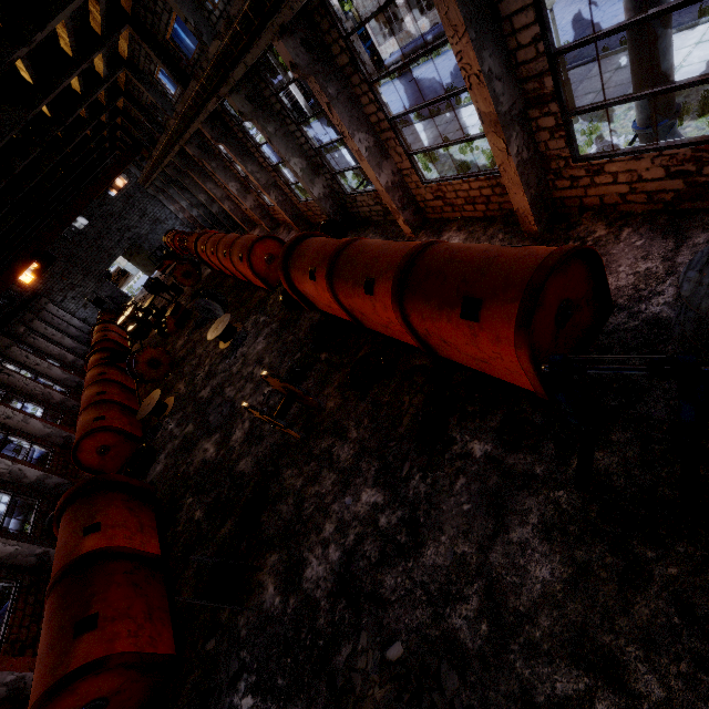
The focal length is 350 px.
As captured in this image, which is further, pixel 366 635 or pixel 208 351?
pixel 208 351

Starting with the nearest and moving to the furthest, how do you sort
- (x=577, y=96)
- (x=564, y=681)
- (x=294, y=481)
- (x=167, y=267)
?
(x=564, y=681), (x=294, y=481), (x=577, y=96), (x=167, y=267)

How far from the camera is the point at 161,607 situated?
28.4 ft

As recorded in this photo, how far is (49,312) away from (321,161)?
120 feet

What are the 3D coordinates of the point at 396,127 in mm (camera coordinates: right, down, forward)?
(1149, -6266, 9805)

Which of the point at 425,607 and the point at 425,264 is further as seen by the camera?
the point at 425,264

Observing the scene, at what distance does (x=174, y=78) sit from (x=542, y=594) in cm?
2008

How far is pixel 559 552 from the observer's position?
16.4 ft

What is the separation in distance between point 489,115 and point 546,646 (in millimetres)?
8604

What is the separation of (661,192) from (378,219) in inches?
371

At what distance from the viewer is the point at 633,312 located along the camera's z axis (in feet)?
20.5

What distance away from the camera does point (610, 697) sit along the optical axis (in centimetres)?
399

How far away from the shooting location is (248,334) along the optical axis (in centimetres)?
1593

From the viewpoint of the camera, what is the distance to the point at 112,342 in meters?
27.0

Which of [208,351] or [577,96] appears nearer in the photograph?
[577,96]

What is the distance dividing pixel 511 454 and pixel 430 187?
27.1 ft

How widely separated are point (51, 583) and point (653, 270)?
14754 mm

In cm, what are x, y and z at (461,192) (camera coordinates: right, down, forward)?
(305, -463, 1012)

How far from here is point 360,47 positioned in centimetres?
3058

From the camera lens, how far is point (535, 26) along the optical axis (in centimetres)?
587

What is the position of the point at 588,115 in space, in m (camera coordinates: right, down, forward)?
(7.24, -7.38, 10.96)

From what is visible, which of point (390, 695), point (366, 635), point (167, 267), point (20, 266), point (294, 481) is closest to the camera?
point (390, 695)

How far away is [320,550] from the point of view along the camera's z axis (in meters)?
7.31
